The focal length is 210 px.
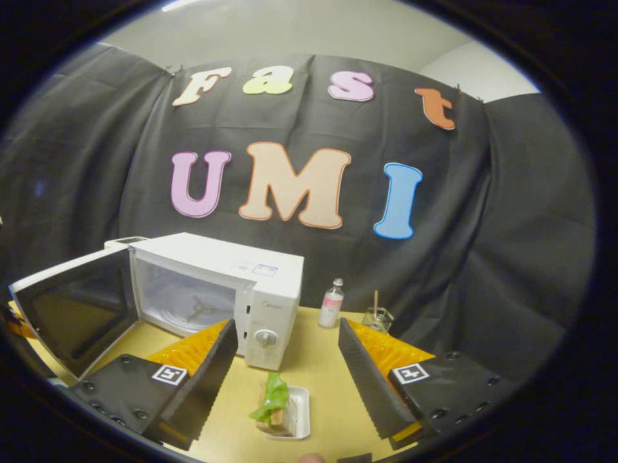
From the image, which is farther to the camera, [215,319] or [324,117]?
[324,117]

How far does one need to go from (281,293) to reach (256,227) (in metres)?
0.445

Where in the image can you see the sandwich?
(273, 402)

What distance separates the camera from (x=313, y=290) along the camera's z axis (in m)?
0.785

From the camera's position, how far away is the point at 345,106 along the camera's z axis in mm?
683

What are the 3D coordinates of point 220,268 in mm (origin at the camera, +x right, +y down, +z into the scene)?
(-185, 89, 399)

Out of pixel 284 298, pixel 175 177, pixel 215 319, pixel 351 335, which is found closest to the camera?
pixel 351 335

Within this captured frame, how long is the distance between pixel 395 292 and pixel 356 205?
0.438 metres

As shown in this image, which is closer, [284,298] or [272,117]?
[284,298]

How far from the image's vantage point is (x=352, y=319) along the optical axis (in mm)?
731

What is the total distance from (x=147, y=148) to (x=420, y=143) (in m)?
1.141

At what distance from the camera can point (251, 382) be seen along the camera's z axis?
1.058 ft

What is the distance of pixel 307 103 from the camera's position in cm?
68.3

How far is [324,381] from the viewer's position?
14.75 inches

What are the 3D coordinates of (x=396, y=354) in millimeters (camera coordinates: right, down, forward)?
(52, 78, 90)

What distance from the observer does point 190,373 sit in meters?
0.063

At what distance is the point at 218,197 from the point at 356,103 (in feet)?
2.330

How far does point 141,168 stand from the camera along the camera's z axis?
0.618m
